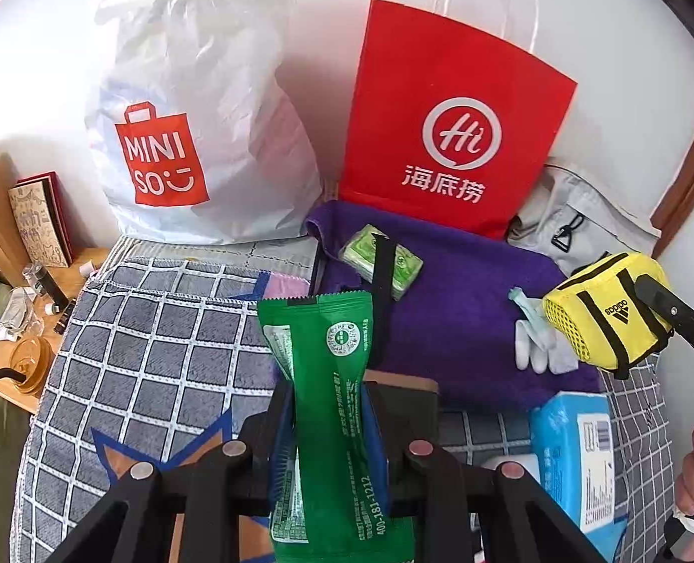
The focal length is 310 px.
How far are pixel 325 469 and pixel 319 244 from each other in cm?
23.8

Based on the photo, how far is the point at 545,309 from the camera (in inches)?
7.18

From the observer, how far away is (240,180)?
0.783 ft

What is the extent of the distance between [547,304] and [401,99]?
0.724 feet

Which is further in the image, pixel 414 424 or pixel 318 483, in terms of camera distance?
pixel 414 424

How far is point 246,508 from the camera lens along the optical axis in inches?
2.26

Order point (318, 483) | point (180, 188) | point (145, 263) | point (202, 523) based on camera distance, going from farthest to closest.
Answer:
point (145, 263)
point (180, 188)
point (318, 483)
point (202, 523)

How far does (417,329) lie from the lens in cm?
29.8

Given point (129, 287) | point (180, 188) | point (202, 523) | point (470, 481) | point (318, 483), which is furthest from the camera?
point (129, 287)

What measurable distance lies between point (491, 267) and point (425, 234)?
10.3 cm

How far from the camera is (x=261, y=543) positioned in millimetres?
154

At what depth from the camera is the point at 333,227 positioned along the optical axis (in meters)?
0.332

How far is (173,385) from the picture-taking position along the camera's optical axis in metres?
0.220

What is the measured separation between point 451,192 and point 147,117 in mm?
314

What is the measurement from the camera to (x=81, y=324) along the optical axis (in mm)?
223

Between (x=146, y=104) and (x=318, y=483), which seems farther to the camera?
(x=146, y=104)

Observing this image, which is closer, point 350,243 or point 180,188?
point 180,188

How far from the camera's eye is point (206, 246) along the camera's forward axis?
1.044 ft

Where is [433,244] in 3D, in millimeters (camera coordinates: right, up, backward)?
(106, 46, -365)

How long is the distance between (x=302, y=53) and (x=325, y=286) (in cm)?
29.1

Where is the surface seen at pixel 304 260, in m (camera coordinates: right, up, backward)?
(-0.047, 0.023, -0.335)

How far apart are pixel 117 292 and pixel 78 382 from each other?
0.105 metres

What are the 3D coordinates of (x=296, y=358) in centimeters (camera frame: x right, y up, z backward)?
(-2.1, -3.2, -12.2)
